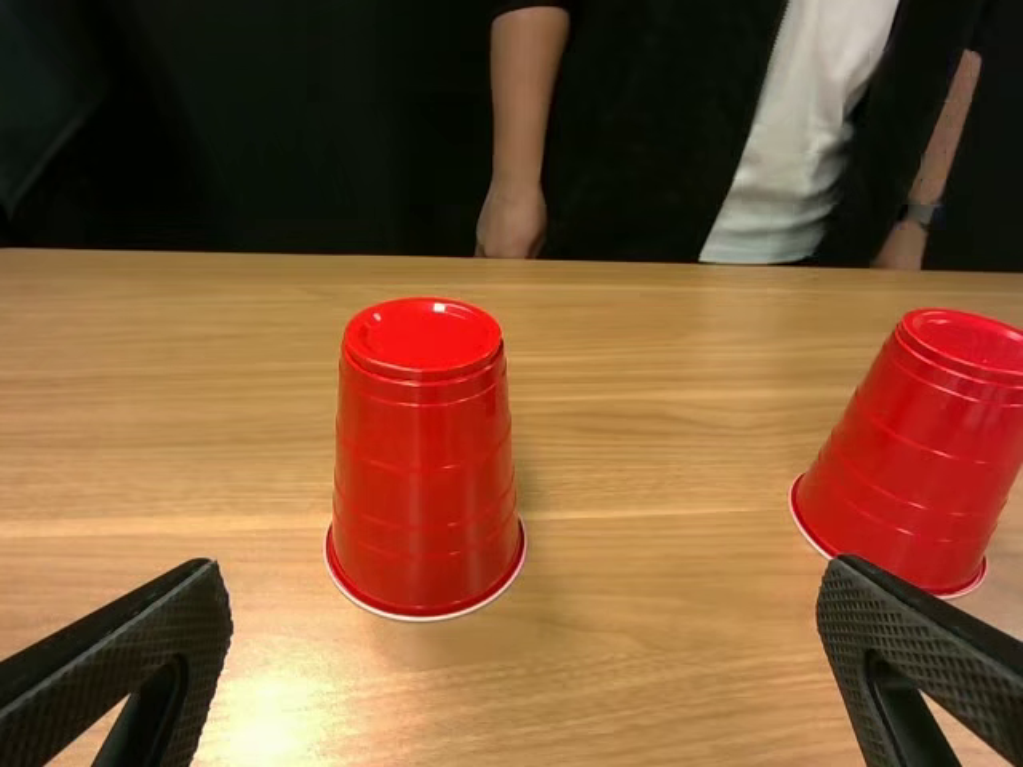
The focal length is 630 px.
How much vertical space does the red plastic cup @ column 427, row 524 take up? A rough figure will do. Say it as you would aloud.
One hundred twelve millimetres
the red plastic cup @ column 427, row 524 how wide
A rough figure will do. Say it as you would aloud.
Seventy-one millimetres
